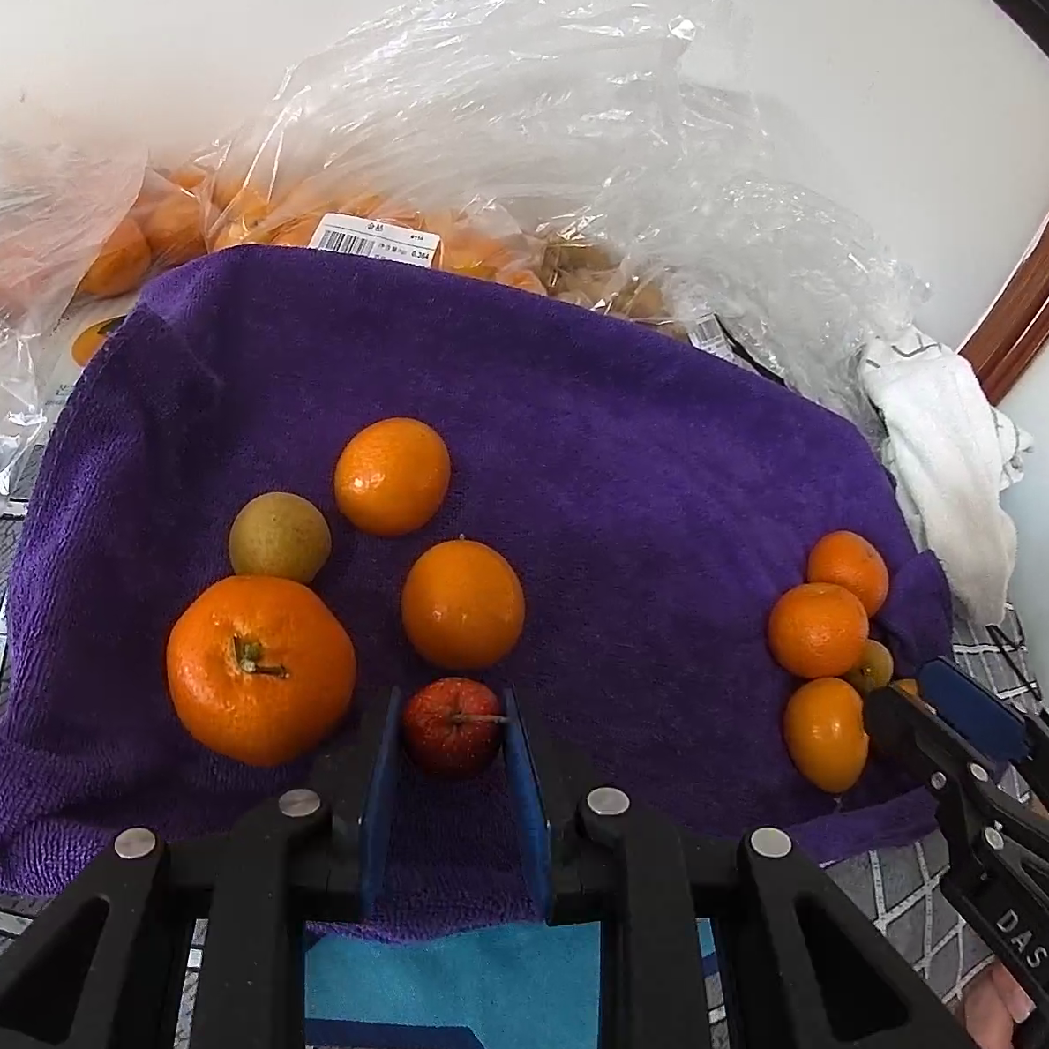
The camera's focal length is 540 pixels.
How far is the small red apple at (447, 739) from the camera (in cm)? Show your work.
Real size ≈ 2.2 cm
Edge pixels: (439, 776), (463, 678)
Apparent size = √((463 − 439)² + (776 − 678)²) = 101 px
Depth = focal length × real size ÷ apparent size = 540 × 2.2 ÷ 101 = 11.8 cm
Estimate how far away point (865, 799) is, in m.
0.151
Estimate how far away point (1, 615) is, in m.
0.111
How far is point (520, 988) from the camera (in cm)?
10.5
